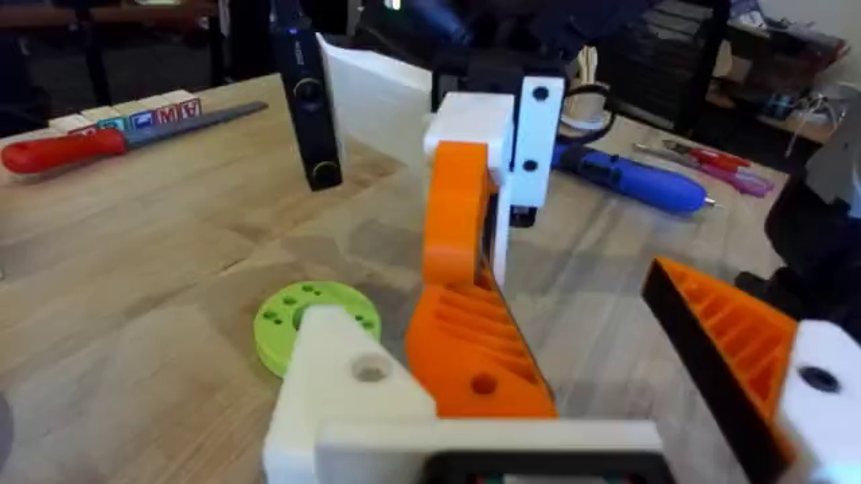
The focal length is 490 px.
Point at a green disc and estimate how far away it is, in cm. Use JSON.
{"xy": [279, 313], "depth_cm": 35.0}
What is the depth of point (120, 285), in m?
0.373
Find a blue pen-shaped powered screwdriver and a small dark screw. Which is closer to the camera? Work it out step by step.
Blue pen-shaped powered screwdriver: at (659, 187), depth ≈ 61.3 cm
Small dark screw: at (540, 93), depth ≈ 22.9 cm
Comparison: 22.9 < 61.3
Answer: small dark screw
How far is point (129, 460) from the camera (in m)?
0.272
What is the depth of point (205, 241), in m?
0.429
